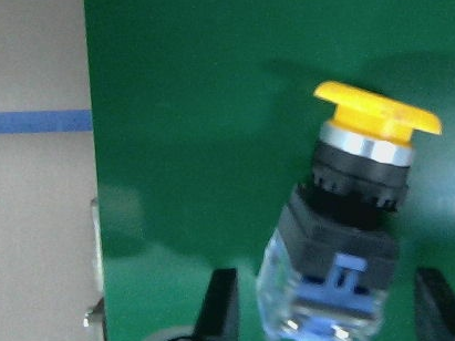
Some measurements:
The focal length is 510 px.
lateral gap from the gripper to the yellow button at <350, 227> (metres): 0.005 to the right
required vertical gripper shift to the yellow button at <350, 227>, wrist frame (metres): 0.022 up
